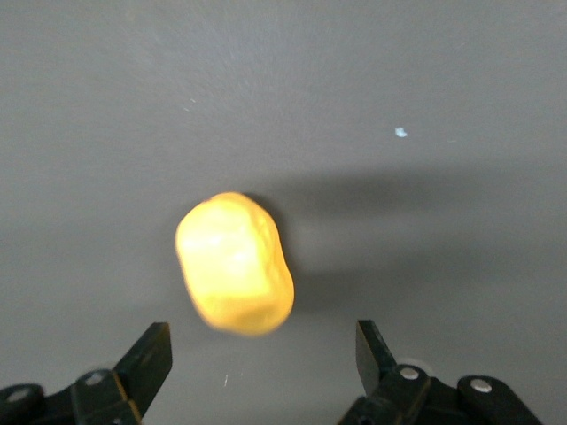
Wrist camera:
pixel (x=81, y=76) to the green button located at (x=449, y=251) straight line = Can't see any green button.
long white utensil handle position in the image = No long white utensil handle visible.
pixel of the small oval yellow-tan potato = (x=235, y=263)
